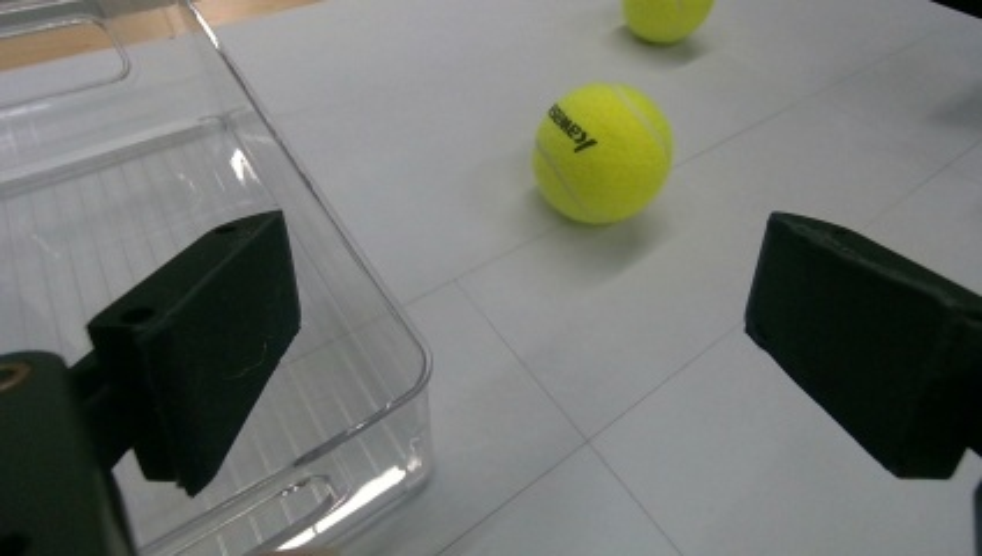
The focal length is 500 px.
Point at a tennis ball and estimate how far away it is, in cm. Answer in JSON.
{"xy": [601, 156], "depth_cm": 21.8}
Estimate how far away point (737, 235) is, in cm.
26.6
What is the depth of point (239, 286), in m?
0.076
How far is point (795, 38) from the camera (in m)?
0.413
